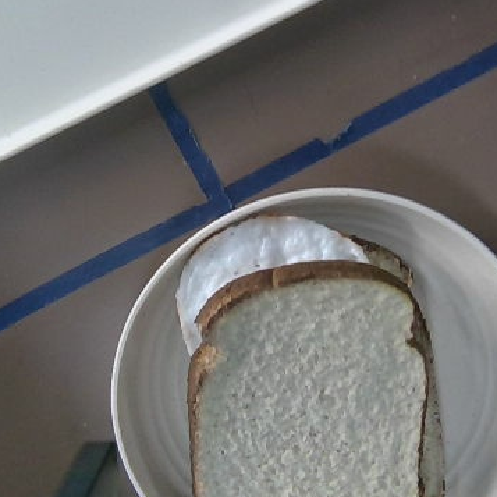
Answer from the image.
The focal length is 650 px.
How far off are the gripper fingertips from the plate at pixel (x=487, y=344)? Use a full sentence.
The Euclidean distance from the gripper fingertips to the plate at pixel (x=487, y=344) is 170mm.

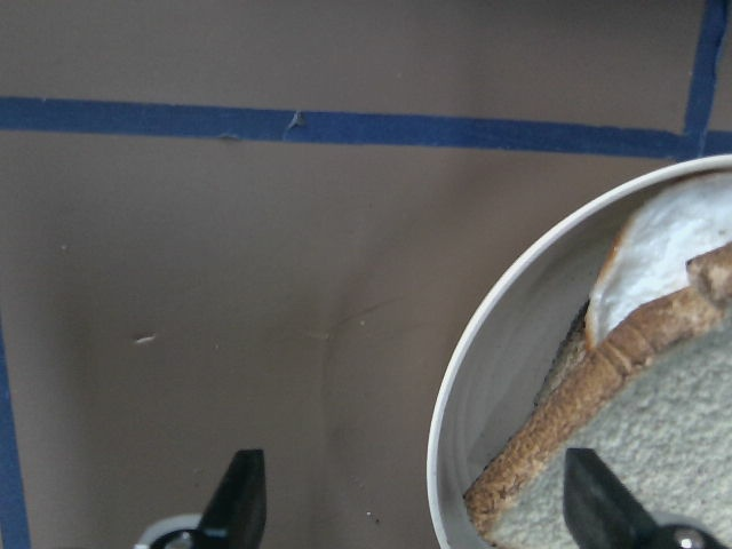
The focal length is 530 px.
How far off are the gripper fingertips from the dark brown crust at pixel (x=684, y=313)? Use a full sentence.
The Euclidean distance from the gripper fingertips to the dark brown crust at pixel (x=684, y=313) is 91mm.

